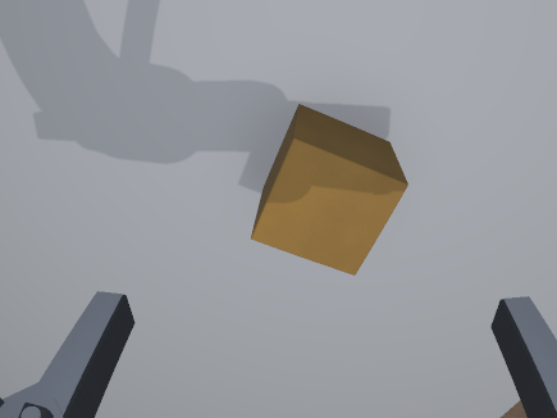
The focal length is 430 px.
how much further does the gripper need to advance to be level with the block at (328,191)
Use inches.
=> About 3.1 inches, forward only.
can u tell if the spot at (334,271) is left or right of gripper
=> My answer: right.
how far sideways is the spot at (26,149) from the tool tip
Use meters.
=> I'd say 0.180 meters left.
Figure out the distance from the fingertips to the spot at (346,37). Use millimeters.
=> Estimated at 142 millimeters.
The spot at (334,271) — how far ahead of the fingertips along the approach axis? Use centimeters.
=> It's 12.9 centimeters.
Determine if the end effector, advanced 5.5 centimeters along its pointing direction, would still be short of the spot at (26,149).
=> yes
